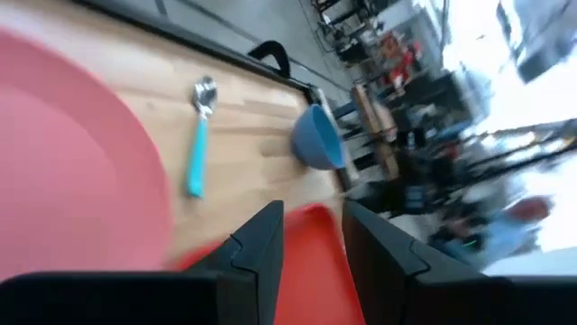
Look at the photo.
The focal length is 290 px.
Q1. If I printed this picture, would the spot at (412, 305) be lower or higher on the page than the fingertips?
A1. Lower

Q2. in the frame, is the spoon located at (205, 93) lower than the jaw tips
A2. No

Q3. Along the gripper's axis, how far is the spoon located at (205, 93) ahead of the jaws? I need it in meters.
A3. 0.332 m

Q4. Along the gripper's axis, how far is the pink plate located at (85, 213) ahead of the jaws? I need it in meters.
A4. 0.114 m

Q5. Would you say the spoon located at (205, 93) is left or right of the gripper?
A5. Left

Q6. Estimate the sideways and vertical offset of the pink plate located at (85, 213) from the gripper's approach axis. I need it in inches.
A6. 7.1 in to the left and 2.5 in down

